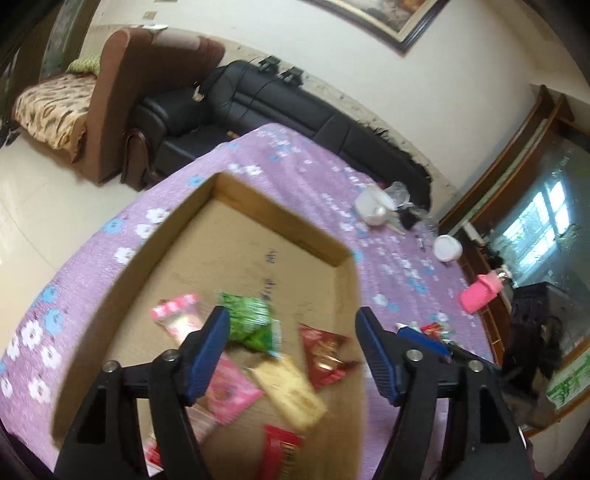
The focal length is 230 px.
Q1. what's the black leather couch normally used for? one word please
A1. sitting

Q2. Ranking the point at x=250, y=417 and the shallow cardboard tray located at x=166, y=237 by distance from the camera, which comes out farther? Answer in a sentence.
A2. In terms of distance to the camera, between the point at x=250, y=417 and the shallow cardboard tray located at x=166, y=237 the larger belongs to the shallow cardboard tray located at x=166, y=237.

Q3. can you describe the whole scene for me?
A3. a cardboard tray holding several colorful snack packets sits on a table with a purple floral cloth, with black and blue gripper fingers reaching in from the bottom. behind it there's a black leather sofa, a brown armchair and a framed picture on the wall. a wooden-framed window or glass panel is on the right.

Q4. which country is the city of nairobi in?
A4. nairobi is in kenya.

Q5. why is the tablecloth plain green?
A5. it's not, it's purple with flowers

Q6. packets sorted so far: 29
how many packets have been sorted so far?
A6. 29 packets

